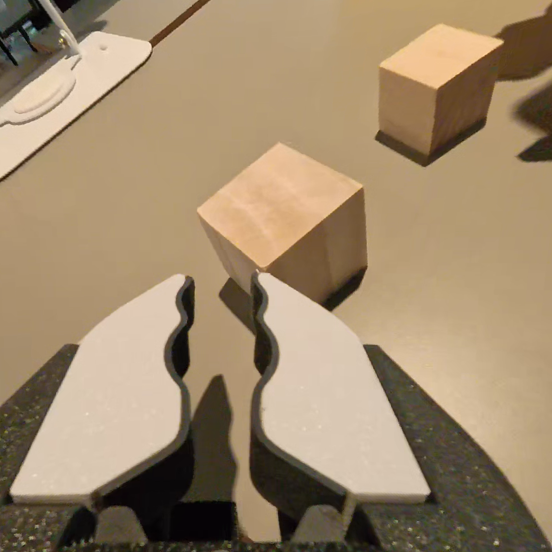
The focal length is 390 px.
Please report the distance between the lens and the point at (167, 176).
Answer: Around 0.277 metres
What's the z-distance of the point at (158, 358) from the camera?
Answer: Around 0.086 metres
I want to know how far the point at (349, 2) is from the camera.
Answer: Around 0.351 metres
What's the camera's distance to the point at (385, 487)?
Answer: Around 0.065 metres
